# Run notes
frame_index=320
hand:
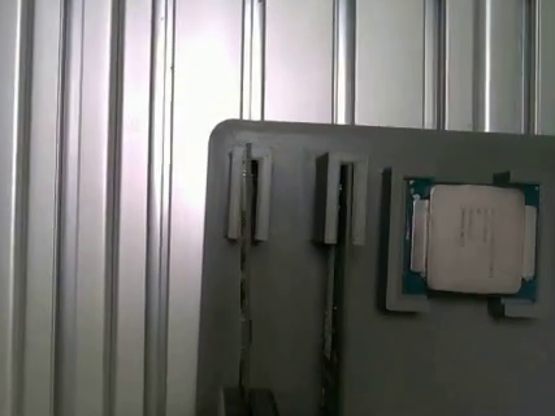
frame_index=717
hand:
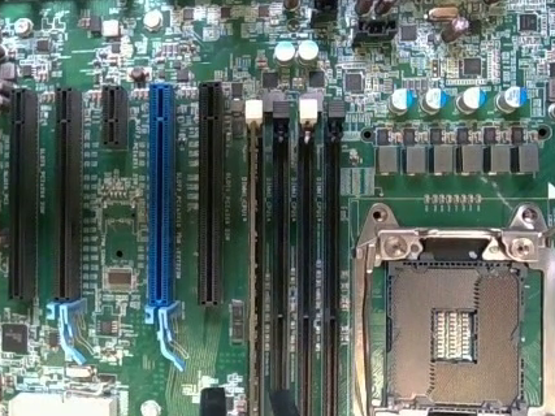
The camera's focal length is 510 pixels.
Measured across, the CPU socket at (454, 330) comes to 4.8 cm.
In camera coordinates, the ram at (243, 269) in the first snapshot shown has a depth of 21.1 cm.
